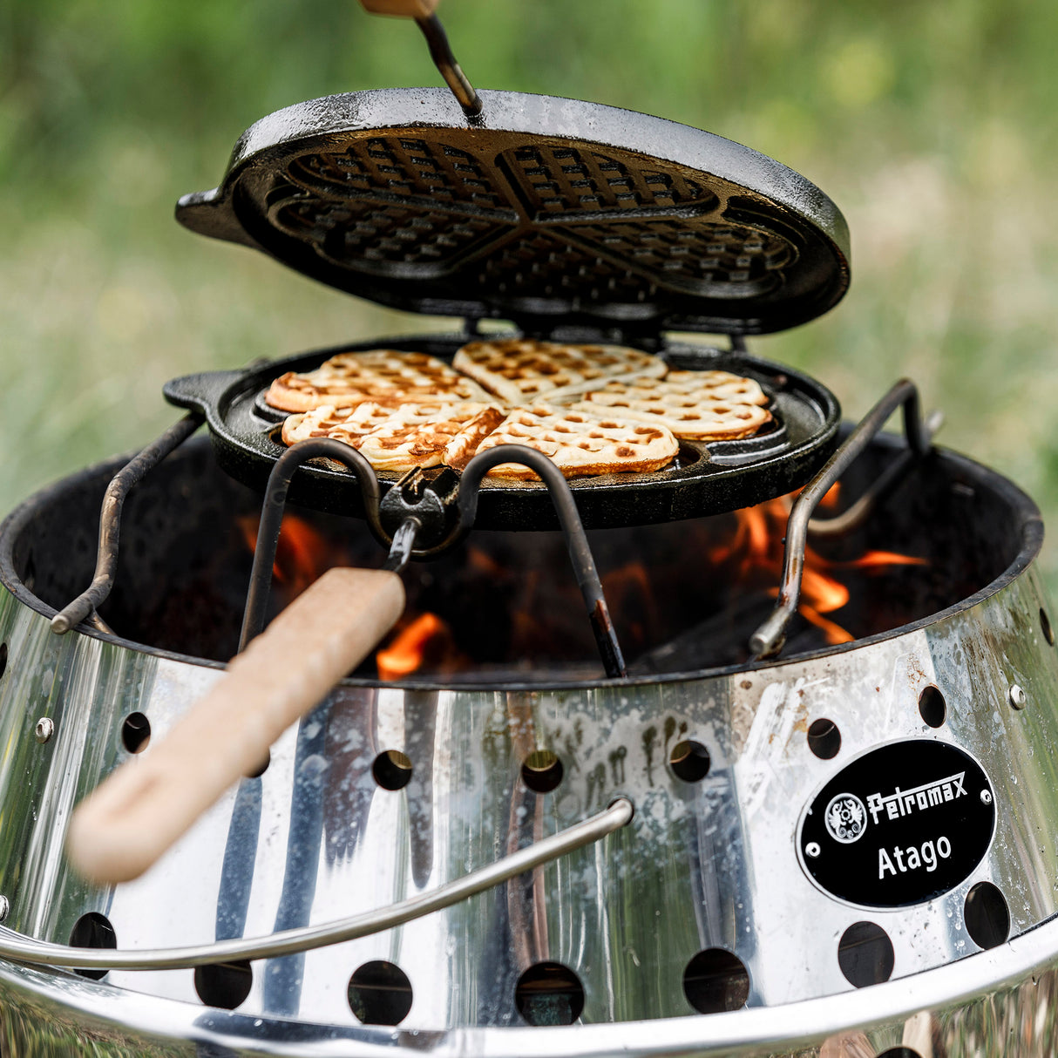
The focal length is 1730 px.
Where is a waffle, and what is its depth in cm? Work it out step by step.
Position in the image: (372, 383)
Edges: (268, 387), (480, 387)
Span in pixels = 480 − 268 = 212 px
Actual span ≈ 8.4 cm
Depth = focal length × actual span / span in pixels = 1730 × 8.4 / 212 = 68.5 cm
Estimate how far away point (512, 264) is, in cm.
70.3
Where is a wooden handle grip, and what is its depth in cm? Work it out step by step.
Position in the image: (232, 725)
Edges: (79, 871), (390, 573)
Span in pixels = √((390 − 79)² + (871 − 573)²) = 431 px
Actual span ≈ 10.6 cm
Depth = focal length × actual span / span in pixels = 1730 × 10.6 / 431 = 42.5 cm
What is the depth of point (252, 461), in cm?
59.4
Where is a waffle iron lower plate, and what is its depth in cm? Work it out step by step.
Position in the image: (529, 499)
Edges: (169, 399), (825, 457)
Span in pixels = √((825 − 169)² + (457 − 399)²) = 659 px
Actual span ≈ 22.9 cm
Depth = focal length × actual span / span in pixels = 1730 × 22.9 / 659 = 60.1 cm
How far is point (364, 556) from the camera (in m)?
0.790
